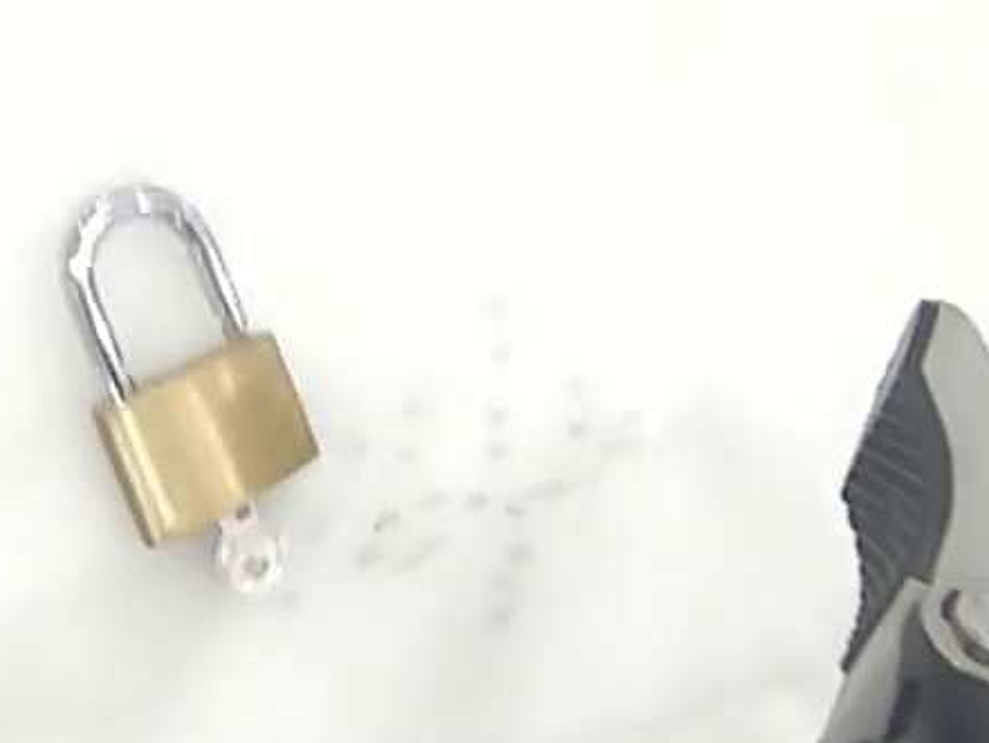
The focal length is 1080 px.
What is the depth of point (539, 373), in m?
0.32
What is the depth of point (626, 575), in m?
0.33
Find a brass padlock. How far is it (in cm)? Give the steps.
Location: (214, 436)
Edges: (106, 193), (269, 584)
Apparent span = √((269 - 106)² + (584 - 193)²) = 424 px
Real span ≈ 10.1 cm
Distance from the camera = focal length · real span / apparent span = 1080 · 10.1 / 424 = 25.7 cm
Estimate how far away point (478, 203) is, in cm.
30.7
